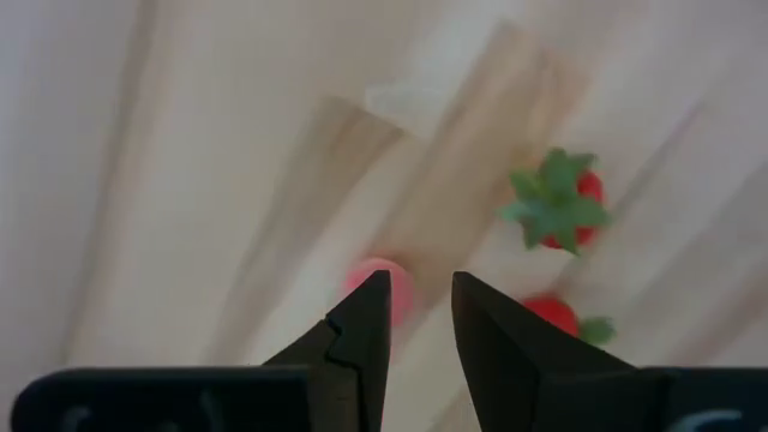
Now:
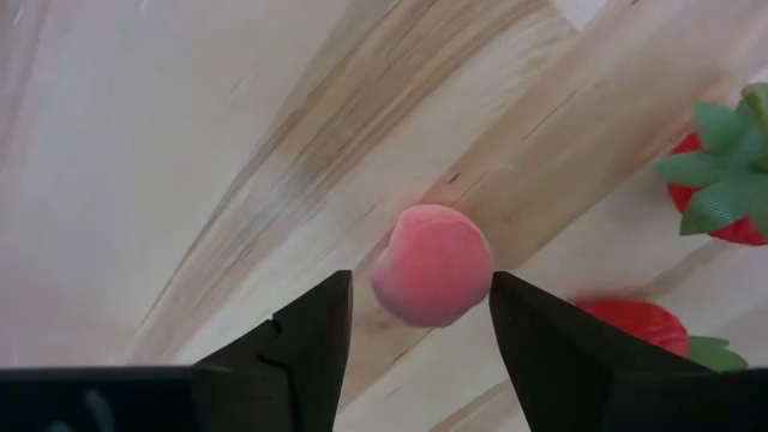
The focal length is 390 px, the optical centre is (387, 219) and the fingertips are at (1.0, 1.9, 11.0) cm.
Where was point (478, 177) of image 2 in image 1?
[397, 236]
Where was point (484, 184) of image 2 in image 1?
[402, 240]
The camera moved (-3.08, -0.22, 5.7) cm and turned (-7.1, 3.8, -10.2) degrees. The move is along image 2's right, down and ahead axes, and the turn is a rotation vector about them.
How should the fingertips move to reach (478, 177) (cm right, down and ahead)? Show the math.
Match in image 1: (397, 236)
Lens distortion: small
With the camera's turn undone = (397, 236) rotated by (7.1, -3.8, 10.2) degrees = (372, 187)
Parallax in x = 372 − 478 = -106 px
Pixels from centre = 372 − 387 = -15 px
Depth = (focal length × move right − pixels from centre × move ahead) ÷ parallax = (390 × (-3.08) − (-15) × 5.7) ÷ (-106) = (-1201.2 − (-85.5)) ÷ (-106) = -1115.7 ÷ (-106) = 10.5 cm
Right of the camera = (x − centre x) × depth ÷ focal length = (478 − 387) × 10.5 ÷ 390 = 2.5 cm
Down from the camera = (y − centre y) × depth ÷ focal length = (177 − 219) × 10.5 ÷ 390 = -1.1 cm
Offset = (right, down, depth) − fingertips = (2.5, -1.1, 10.5) − (1.0, 1.9, 11.0) = (1.5, -3.0, -0.5) cm
Would the fingertips close on that exact spot? no
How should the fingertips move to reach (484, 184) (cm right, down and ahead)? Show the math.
Match in image 1: (402, 240)
Lens distortion: small
With the camera's turn undone = (402, 240) rotated by (7.1, -3.8, 10.2) degrees = (377, 192)
Parallax in x = 377 − 484 = -107 px
Pixels from centre = 377 − 387 = -10 px
Depth = (focal length × move right − pixels from centre × move ahead) ÷ parallax = (390 × (-3.08) − (-10) × 5.7) ÷ (-107) = (-1201.2 − (-57)) ÷ (-107) = -1144.2 ÷ (-107) = 10.7 cm
Right of the camera = (x − centre x) × depth ÷ focal length = (484 − 387) × 10.7 ÷ 390 = 2.7 cm
Down from the camera = (y − centre y) × depth ÷ focal length = (184 − 219) × 10.7 ÷ 390 = -1.0 cm
Offset = (right, down, depth) − fingertips = (2.7, -1.0, 10.7) − (1.0, 1.9, 11.0) = (1.7, -2.9, -0.3) cm
Would the fingertips close on that exact spot? no
